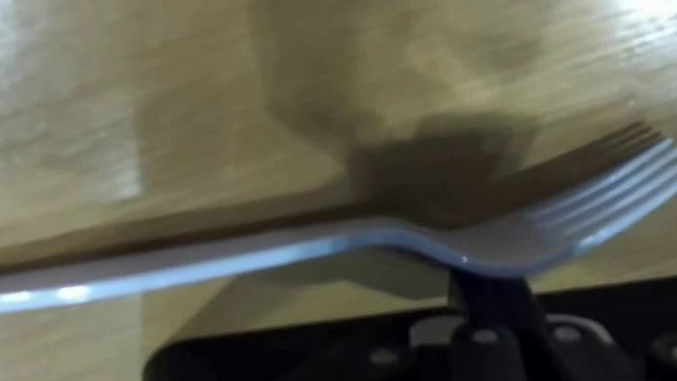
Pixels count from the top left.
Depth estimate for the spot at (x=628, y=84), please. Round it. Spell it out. Fifteen centimetres.
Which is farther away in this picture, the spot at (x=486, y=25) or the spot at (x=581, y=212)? The spot at (x=581, y=212).
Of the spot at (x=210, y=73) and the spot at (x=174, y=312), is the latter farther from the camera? Yep.
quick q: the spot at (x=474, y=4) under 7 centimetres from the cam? Nope.
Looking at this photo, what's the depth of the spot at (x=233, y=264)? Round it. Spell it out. Fifteen centimetres.
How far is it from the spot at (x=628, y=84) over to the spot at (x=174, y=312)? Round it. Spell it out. Eleven centimetres.
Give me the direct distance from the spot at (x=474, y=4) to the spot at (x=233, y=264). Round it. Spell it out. Seven centimetres.
